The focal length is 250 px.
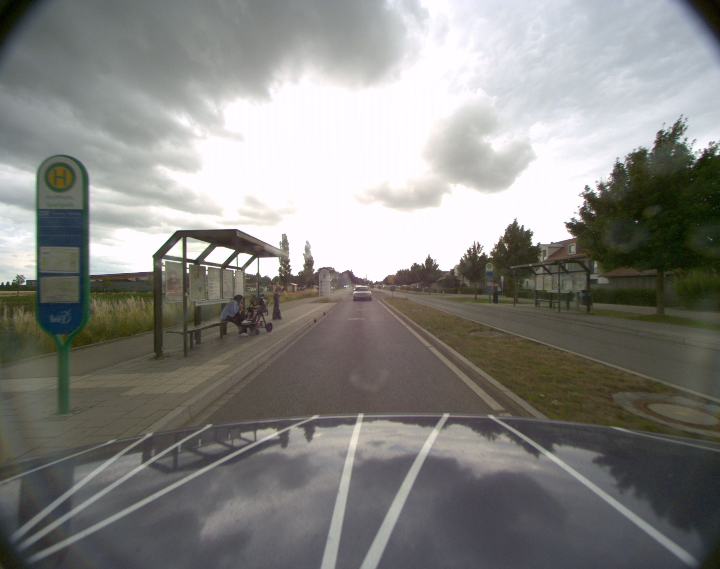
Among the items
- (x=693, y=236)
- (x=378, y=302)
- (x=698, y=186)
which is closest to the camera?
(x=698, y=186)

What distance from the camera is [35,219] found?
2.75m

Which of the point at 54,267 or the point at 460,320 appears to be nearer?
the point at 54,267

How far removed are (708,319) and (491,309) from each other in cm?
819

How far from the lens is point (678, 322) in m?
9.26

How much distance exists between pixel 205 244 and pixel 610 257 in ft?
43.2

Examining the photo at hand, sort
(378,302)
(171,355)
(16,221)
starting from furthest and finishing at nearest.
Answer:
(378,302) → (171,355) → (16,221)

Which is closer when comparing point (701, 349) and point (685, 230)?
point (701, 349)

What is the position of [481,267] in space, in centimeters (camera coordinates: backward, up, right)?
(-2613, 204, 1242)

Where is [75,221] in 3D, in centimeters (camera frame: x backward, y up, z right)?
(-278, 72, -314)

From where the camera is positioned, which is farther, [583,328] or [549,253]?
[549,253]

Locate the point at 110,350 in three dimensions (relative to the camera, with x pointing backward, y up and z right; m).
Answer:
(-6.73, -1.67, -6.66)

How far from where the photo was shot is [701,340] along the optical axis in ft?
22.0

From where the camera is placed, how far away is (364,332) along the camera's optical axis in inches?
348

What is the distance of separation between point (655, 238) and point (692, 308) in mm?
9435

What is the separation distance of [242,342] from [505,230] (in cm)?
2100

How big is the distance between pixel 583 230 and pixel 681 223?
105 inches

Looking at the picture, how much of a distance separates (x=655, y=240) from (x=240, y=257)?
13.1 m

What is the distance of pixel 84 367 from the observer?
524 cm

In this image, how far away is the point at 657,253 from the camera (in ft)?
28.7

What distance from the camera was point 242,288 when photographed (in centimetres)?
856

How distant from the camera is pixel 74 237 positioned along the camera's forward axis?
2743mm

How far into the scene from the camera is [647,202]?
8365 mm
